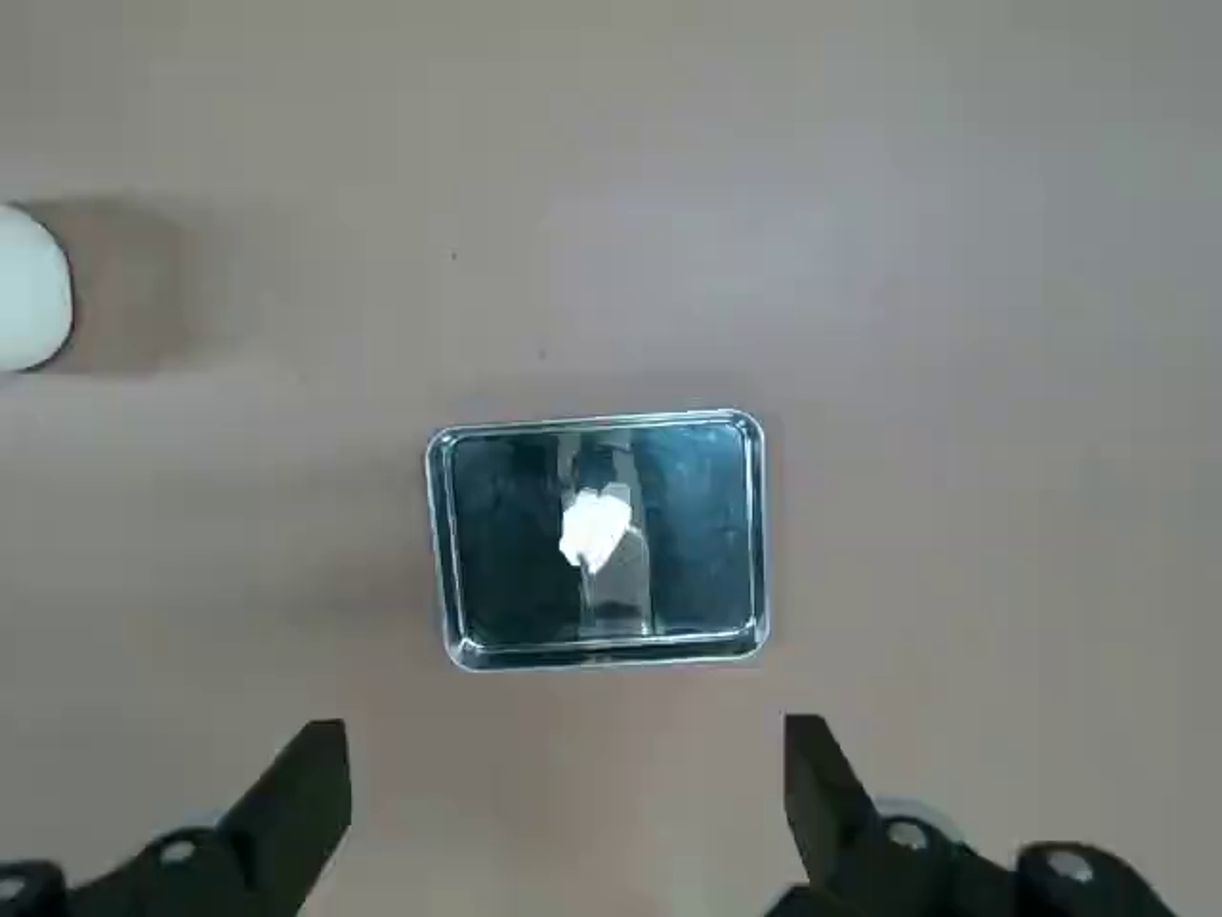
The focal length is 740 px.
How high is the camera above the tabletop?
58.5 cm
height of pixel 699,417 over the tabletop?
0.0 cm
